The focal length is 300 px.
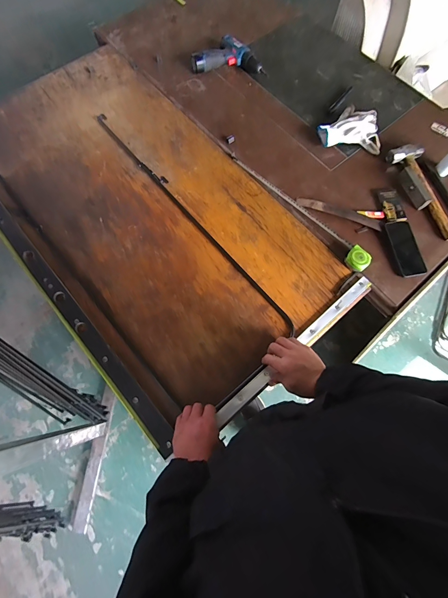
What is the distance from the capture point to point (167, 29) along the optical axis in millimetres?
1063

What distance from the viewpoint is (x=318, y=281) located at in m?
0.77

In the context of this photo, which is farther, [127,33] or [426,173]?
[127,33]

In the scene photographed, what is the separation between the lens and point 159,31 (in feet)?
3.49

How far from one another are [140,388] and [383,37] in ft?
5.26

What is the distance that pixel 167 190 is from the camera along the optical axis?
0.84 meters

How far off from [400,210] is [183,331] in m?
0.69

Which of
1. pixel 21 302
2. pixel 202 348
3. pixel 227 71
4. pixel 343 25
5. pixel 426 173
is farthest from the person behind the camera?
pixel 21 302

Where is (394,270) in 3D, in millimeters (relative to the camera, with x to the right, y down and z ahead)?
(448, -75, 778)

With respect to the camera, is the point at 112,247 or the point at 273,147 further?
the point at 273,147

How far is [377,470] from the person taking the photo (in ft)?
0.78

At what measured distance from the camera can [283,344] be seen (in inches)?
25.22

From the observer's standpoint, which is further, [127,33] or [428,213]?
[127,33]

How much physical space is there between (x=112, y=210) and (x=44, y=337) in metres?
0.99

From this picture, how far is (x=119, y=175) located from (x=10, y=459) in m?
0.75

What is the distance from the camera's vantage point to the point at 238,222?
0.82 meters

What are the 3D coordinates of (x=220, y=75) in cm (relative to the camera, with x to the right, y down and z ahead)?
(-1.3, -75.3, 99.5)

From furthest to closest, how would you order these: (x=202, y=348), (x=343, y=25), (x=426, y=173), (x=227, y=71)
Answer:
(x=343, y=25) → (x=227, y=71) → (x=426, y=173) → (x=202, y=348)

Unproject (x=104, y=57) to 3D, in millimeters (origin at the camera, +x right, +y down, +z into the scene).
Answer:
(-404, -816, 1001)

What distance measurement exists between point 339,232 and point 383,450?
0.67 meters

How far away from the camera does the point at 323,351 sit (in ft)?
4.87

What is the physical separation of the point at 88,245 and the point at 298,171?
2.072 feet

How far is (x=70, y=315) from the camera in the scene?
0.71 metres
